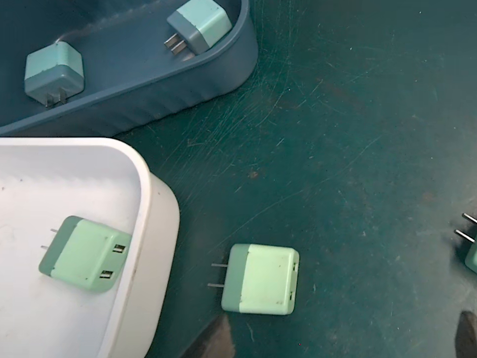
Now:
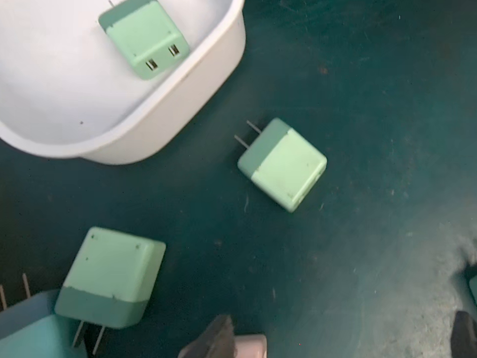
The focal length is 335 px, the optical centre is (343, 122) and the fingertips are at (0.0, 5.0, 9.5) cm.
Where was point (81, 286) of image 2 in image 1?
out of view
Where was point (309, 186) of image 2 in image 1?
[292, 281]
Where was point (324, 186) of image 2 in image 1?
[307, 270]
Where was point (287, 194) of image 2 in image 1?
[276, 303]
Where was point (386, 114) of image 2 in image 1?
[323, 174]
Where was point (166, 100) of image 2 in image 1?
[131, 295]
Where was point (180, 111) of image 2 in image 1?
[151, 295]
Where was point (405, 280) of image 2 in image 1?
[415, 299]
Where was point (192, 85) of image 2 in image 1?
[148, 266]
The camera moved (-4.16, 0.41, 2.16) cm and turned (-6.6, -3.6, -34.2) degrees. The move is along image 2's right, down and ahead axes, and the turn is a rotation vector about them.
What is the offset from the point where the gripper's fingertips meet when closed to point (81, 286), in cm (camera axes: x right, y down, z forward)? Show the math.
In image 1: out of view, so can't triangulate
Depth by eye ≈ 18.4 cm
Right of the camera ≈ -14.4 cm
Down from the camera ≈ 8.4 cm
Offset = (right, down, depth) − fingertips = (-14.4, 8.4, 18.4) − (0.0, 5.0, 9.5) = (-14.4, 3.4, 8.9) cm
Between the fingers? no
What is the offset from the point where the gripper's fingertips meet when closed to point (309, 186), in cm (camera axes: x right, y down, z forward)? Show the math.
In image 1: (292, 281)
Lens distortion: small, but non-square pixels can throw off triangulation
Depth by eye ≈ 21.5 cm
Right of the camera ≈ -2.2 cm
Down from the camera ≈ 3.8 cm
Offset = (right, down, depth) − fingertips = (-2.2, 3.8, 21.5) − (0.0, 5.0, 9.5) = (-2.2, -1.2, 12.0) cm
Between the fingers? no
